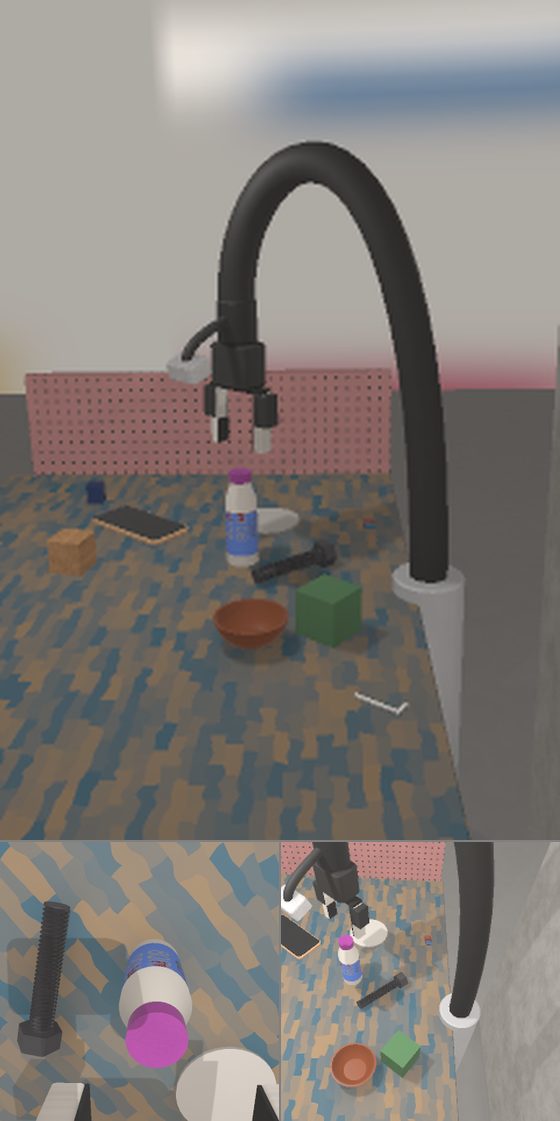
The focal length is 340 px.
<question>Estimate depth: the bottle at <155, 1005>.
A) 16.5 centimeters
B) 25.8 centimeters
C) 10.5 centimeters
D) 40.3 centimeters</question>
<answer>A) 16.5 centimeters</answer>
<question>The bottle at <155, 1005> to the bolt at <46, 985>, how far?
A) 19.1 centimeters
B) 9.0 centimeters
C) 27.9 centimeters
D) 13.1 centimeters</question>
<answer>D) 13.1 centimeters</answer>
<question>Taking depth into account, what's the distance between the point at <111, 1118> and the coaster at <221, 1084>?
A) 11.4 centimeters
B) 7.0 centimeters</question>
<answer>A) 11.4 centimeters</answer>
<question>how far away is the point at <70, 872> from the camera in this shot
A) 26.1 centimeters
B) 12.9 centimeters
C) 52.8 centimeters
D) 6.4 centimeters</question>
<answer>A) 26.1 centimeters</answer>
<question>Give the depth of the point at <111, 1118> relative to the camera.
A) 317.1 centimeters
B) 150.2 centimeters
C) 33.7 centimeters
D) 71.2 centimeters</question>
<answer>C) 33.7 centimeters</answer>
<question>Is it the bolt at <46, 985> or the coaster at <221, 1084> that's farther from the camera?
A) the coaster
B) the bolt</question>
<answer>A) the coaster</answer>
